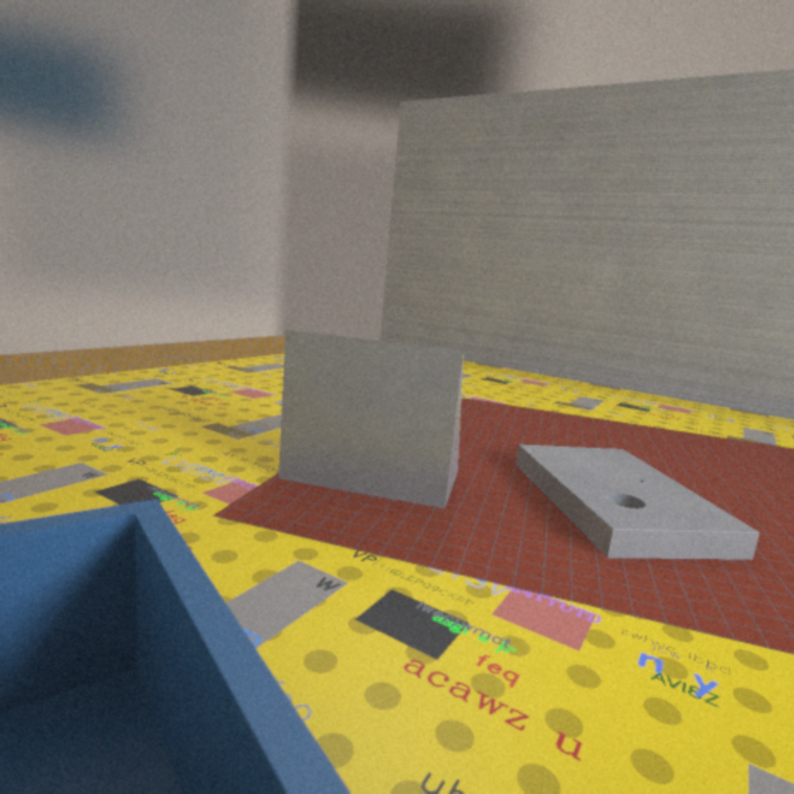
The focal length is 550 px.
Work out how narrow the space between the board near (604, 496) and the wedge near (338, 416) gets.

2.0 inches

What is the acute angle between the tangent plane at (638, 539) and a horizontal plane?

90°

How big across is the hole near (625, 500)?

0.9 inches

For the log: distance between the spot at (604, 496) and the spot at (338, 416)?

6.5 inches

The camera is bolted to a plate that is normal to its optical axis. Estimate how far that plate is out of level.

77°

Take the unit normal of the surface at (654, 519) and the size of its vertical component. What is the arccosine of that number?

0°

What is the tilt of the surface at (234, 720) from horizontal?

90°

